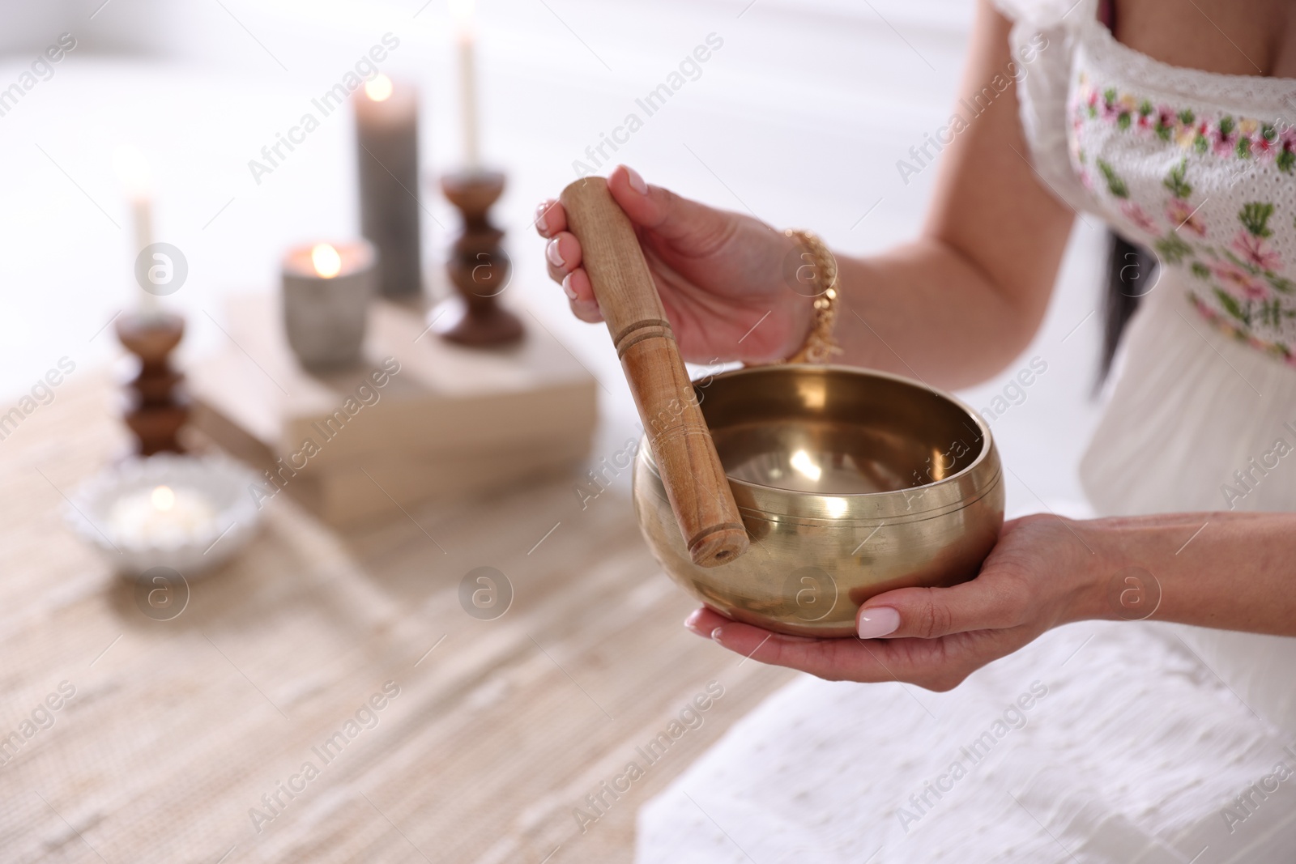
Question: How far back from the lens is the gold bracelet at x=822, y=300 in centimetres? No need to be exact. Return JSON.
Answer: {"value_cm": 86}

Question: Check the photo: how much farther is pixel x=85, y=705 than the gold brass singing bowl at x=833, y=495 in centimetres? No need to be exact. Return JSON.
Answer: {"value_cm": 31}

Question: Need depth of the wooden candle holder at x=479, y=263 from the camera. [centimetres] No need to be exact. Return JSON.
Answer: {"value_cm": 124}

